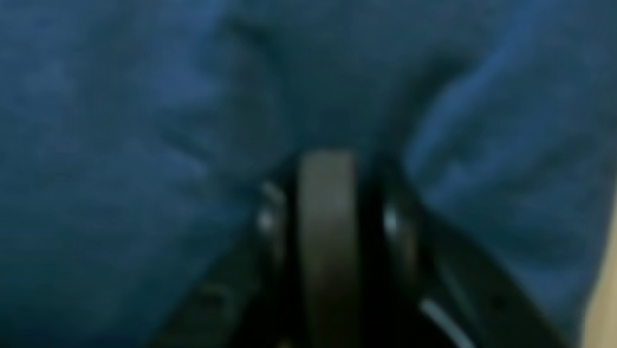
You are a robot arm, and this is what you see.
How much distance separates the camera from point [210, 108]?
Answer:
12.6 cm
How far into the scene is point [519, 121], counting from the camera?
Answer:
11.6 cm
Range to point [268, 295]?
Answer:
9.3 cm
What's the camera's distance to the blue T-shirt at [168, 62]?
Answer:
13.2 cm
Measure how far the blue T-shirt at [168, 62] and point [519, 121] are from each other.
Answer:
6.8 cm
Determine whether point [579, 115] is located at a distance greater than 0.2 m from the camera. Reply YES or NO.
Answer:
NO
